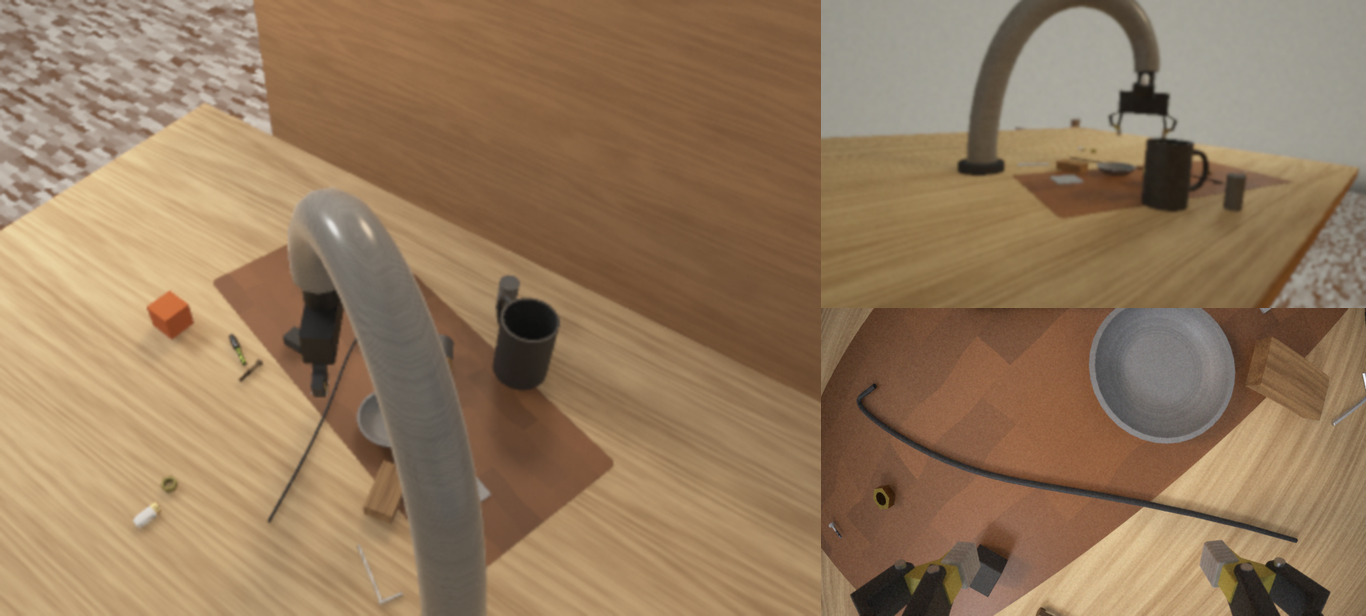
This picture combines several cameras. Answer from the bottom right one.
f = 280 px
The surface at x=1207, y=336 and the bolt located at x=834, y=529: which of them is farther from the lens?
the bolt located at x=834, y=529

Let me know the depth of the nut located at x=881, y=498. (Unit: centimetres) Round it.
approximately 17 centimetres

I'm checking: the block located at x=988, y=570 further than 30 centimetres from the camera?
nope

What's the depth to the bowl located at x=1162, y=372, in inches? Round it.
approximately 6 inches

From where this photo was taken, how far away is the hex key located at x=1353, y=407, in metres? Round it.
approximately 0.16 metres

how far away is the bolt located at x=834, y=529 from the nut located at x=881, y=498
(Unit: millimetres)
approximately 85 millimetres

